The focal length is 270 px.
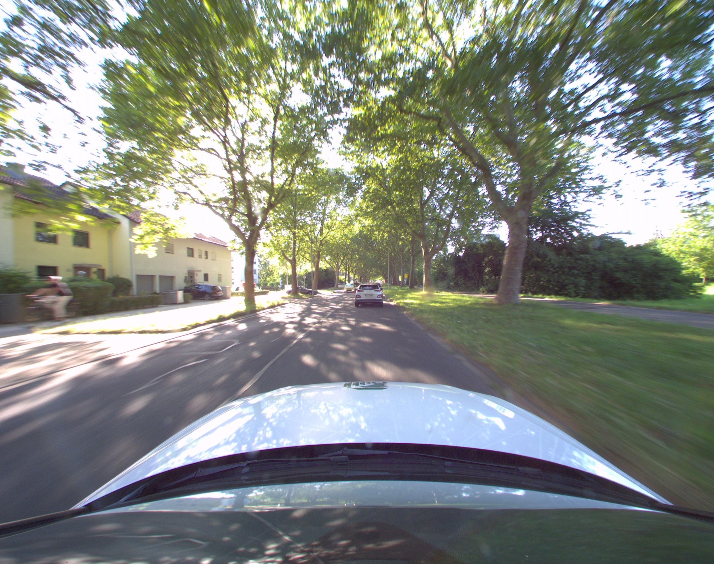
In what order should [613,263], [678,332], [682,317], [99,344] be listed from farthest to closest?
[613,263] → [682,317] → [99,344] → [678,332]

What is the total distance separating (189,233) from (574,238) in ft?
94.0

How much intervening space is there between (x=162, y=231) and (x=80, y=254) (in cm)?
848

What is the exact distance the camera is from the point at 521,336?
19.5 feet

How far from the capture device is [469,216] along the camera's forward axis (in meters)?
15.3

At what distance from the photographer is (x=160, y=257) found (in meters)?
25.1

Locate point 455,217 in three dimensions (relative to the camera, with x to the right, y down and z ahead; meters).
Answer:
(6.02, -3.97, 17.16)

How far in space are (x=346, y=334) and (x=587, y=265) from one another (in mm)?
20301

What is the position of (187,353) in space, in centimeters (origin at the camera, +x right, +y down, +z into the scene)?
(-391, 161, 597)

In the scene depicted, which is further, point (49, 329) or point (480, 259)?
point (480, 259)

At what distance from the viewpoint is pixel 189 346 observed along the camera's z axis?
6661 millimetres

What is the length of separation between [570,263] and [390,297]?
13780 mm

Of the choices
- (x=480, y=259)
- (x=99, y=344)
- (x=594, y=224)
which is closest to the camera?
(x=99, y=344)

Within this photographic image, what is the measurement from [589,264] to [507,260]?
41.6 ft

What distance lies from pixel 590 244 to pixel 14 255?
3712cm

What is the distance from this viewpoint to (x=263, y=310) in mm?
15561

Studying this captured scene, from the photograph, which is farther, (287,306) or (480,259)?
(480,259)

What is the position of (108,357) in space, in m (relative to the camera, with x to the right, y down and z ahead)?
(-5.39, 1.62, 5.67)

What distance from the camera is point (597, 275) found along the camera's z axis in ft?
64.8

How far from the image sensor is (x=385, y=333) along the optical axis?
802 cm

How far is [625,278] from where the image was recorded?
56.2 feet

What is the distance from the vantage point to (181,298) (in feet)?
68.4

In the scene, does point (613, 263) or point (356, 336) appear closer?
point (356, 336)
